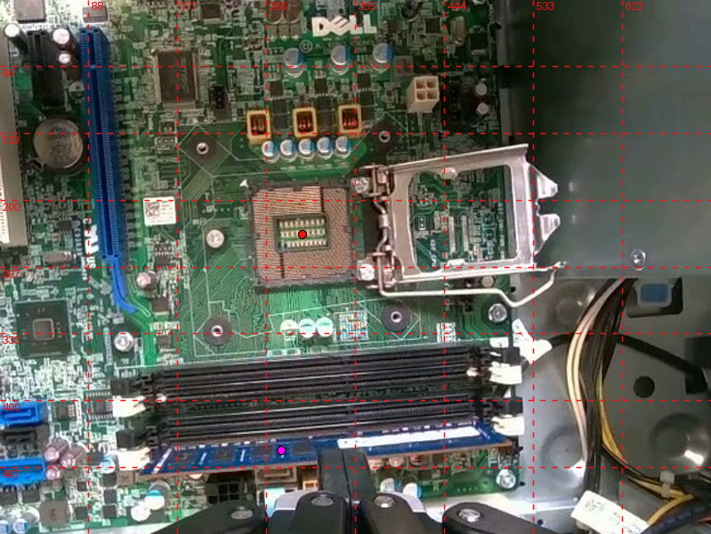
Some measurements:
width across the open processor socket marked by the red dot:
3.9 centimetres.
